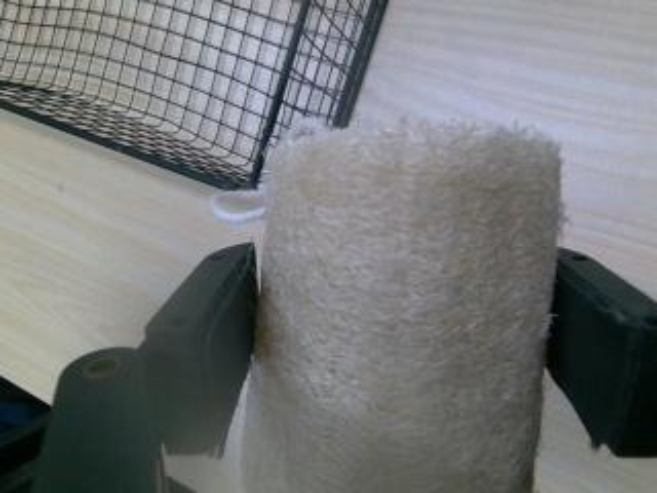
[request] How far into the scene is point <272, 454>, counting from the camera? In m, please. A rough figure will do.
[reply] About 0.08 meters
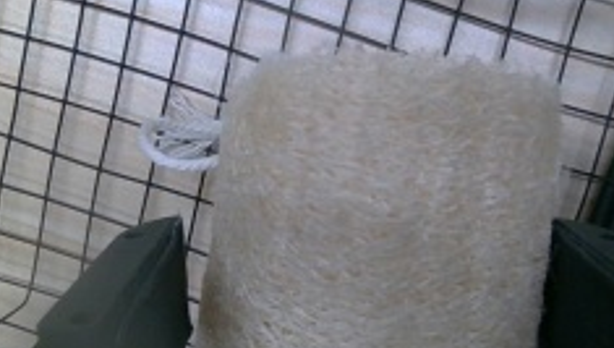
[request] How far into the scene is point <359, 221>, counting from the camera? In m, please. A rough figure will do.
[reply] About 0.07 meters
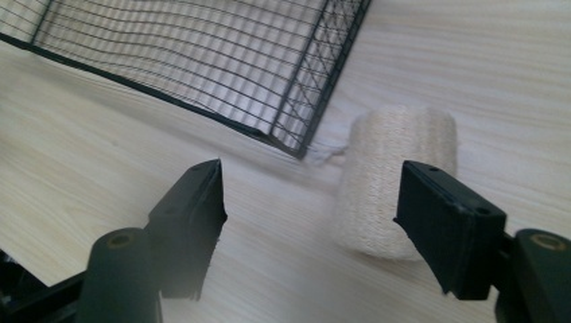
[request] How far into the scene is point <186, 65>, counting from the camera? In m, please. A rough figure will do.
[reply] About 0.27 meters
